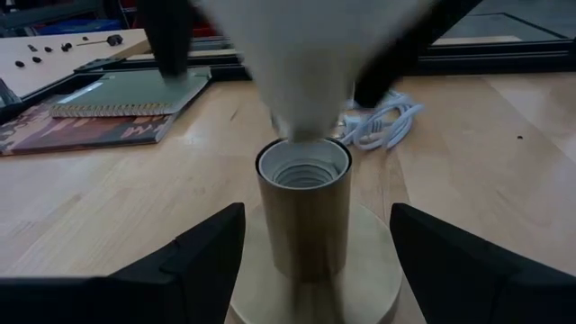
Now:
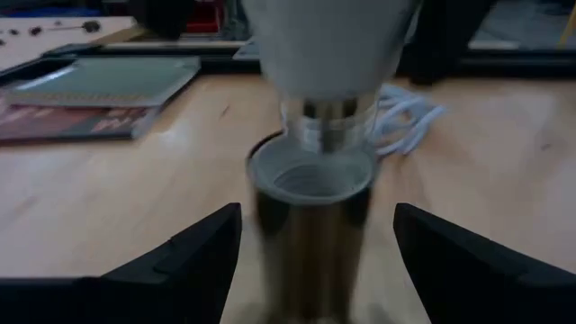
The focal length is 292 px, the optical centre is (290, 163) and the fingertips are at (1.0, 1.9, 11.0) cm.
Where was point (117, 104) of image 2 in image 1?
[141, 113]
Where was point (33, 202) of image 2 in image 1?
[78, 199]
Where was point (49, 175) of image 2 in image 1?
[89, 176]
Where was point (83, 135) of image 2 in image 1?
[115, 141]
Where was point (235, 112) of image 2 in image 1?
[243, 116]
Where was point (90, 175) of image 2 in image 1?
[122, 174]
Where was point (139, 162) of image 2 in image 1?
[162, 162]
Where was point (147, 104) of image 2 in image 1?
[166, 112]
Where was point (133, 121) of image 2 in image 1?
[155, 127]
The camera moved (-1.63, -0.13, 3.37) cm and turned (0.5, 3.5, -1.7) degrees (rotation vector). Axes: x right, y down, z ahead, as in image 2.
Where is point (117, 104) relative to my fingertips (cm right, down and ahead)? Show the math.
Same point in image 1: (141, 113)
Lens distortion: small
Corrected for the turn = (141, 113) rotated by (-0.5, -3.5, 1.7) degrees = (120, 109)
Shift in y = 109 - 104 = 5 px, too small to triangulate
Depth by eye ≈ 28.7 cm
Right of the camera ≈ -17.2 cm
Down from the camera ≈ -5.8 cm
Offset = (right, down, depth) - fingertips = (-17.2, -5.8, 28.7) - (1.0, 1.9, 11.0) = (-18.2, -7.7, 17.7) cm
If I closed now, would that point be between the fingertips? no
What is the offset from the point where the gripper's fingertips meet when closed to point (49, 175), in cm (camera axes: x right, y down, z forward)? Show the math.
Same point in image 1: (89, 176)
Lens distortion: small, but the parallax is too slight for a reliable depth
Depth by eye ≈ 21.4 cm
Right of the camera ≈ -17.9 cm
Down from the camera ≈ 0.9 cm
Offset = (right, down, depth) - fingertips = (-17.9, 0.9, 21.4) - (1.0, 1.9, 11.0) = (-18.9, -1.0, 10.4) cm
If I closed now, would that point be between the fingertips? no
